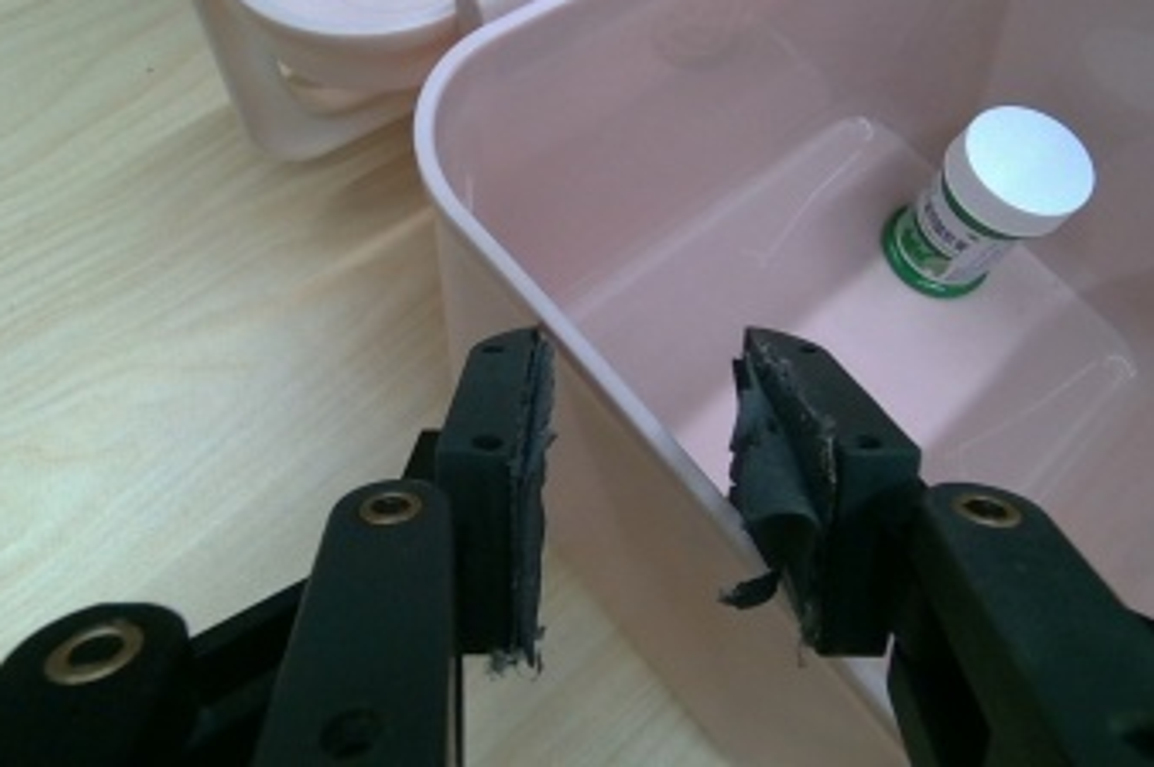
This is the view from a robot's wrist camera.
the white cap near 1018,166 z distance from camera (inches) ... 9
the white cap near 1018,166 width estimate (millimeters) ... 39
